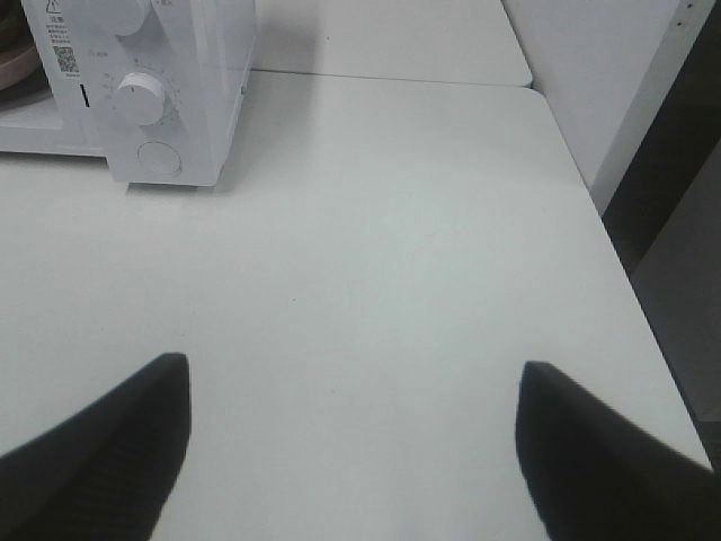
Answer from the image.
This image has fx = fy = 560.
The camera sees the surface at (500, 210) at a depth of five hundred twenty-eight millimetres.
The Euclidean distance from the surface at (221, 389) to the surface at (656, 278) measures one thousand one hundred five millimetres.
Seen from the camera, the surface at (221, 389) lies at a depth of three hundred eighty-one millimetres.
